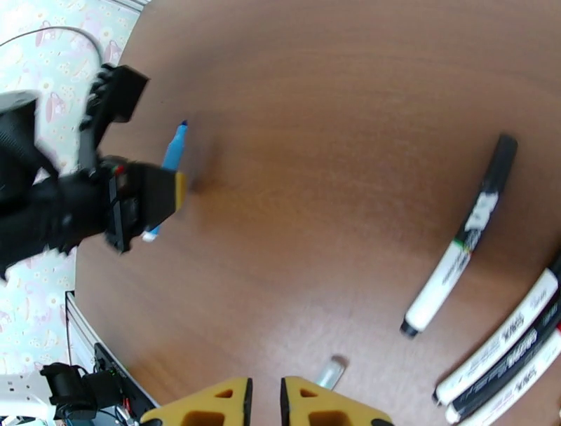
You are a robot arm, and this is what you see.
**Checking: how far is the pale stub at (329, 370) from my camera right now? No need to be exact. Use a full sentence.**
Relative to the camera, the pale stub at (329, 370) sits at a depth of 8 in.

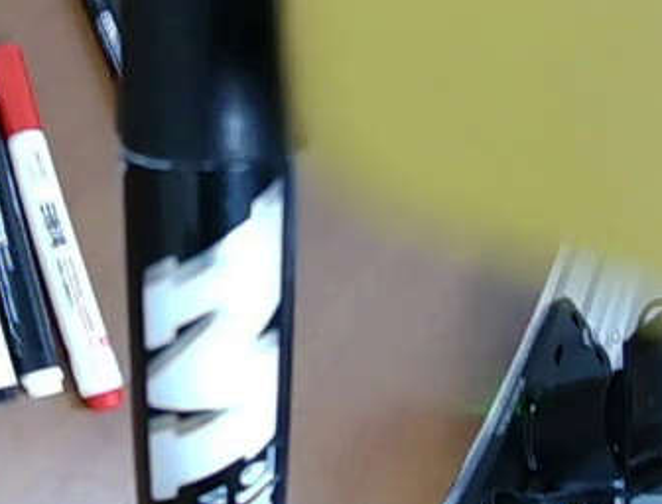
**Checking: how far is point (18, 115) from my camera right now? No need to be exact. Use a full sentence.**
Relative to the camera, point (18, 115) sits at a depth of 12 in.

